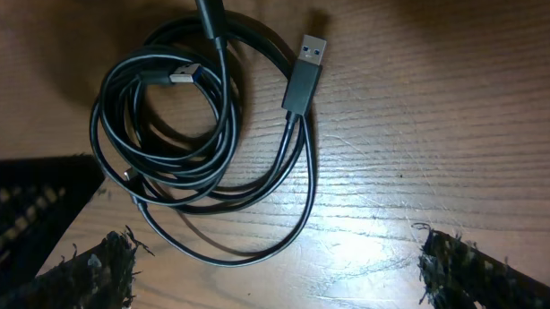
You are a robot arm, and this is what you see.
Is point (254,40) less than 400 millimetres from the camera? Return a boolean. True
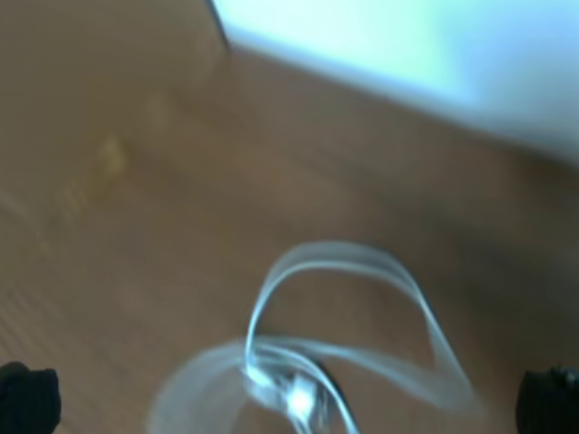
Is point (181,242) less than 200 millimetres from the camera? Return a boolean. False
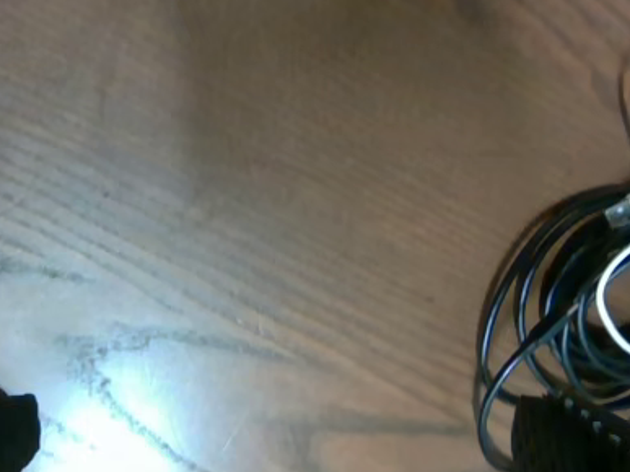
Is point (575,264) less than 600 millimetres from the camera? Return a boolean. True
